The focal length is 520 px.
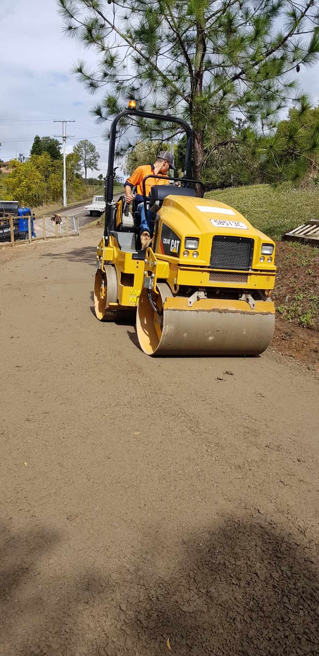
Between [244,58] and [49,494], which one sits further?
[244,58]

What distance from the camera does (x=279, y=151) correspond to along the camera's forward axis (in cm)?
886

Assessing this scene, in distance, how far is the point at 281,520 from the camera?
9.90ft

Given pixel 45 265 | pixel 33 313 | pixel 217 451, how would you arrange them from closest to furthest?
1. pixel 217 451
2. pixel 33 313
3. pixel 45 265

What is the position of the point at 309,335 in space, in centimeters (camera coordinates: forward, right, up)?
(667, 194, -9)

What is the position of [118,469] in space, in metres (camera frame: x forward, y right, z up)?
(3.50, -0.28, -0.96)

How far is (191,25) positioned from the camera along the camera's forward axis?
28.3 feet

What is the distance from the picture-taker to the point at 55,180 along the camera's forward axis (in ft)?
202

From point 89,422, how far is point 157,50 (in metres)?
7.64

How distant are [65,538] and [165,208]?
434cm

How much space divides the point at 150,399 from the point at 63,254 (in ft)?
49.1

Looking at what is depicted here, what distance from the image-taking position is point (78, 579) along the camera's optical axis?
8.18ft

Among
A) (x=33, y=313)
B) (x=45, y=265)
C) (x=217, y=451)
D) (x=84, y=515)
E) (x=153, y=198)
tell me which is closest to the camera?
(x=84, y=515)

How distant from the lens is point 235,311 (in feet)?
18.1

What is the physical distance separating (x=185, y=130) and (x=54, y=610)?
7.51 m

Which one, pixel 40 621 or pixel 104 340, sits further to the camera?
pixel 104 340

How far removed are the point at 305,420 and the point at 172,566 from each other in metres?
2.24

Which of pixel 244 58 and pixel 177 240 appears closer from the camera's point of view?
pixel 177 240

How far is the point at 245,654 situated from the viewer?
2122 millimetres

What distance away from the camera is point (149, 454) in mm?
3722

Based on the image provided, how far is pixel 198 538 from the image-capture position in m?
2.83

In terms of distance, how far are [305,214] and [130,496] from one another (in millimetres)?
11349

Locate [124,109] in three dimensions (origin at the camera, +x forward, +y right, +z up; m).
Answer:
(10.24, -0.70, 4.30)
